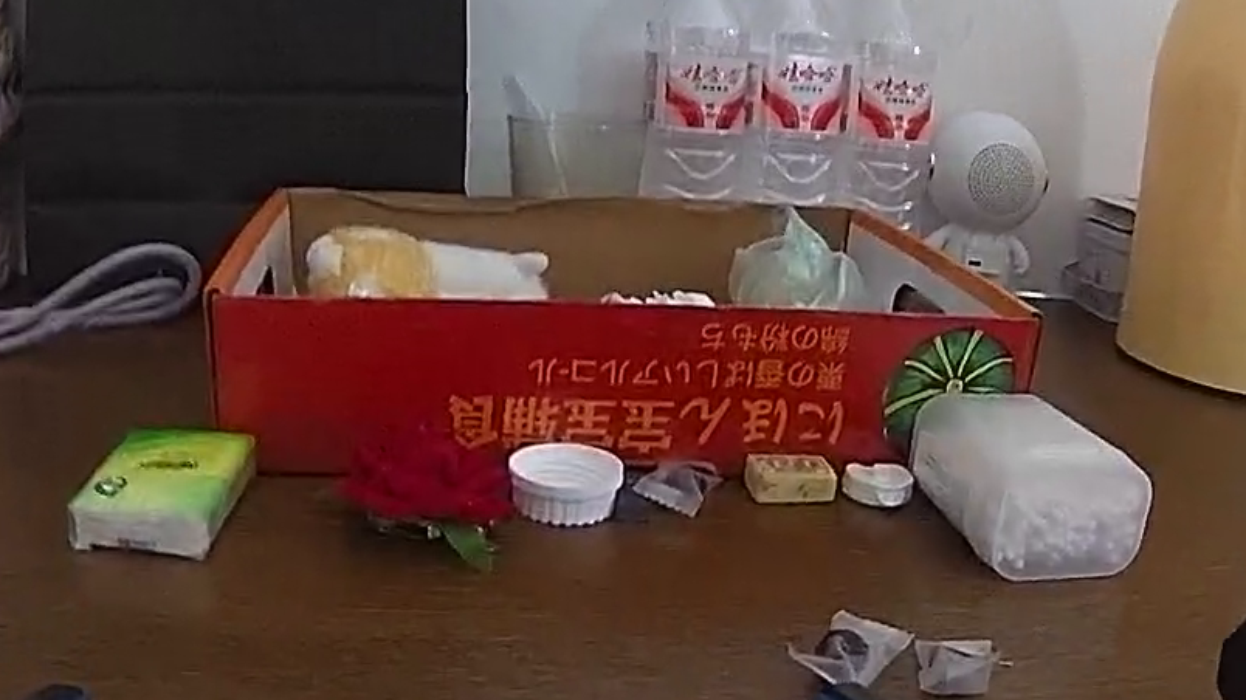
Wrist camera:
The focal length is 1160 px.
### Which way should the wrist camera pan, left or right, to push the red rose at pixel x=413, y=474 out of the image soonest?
right

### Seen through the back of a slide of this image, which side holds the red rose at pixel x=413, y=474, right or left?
right

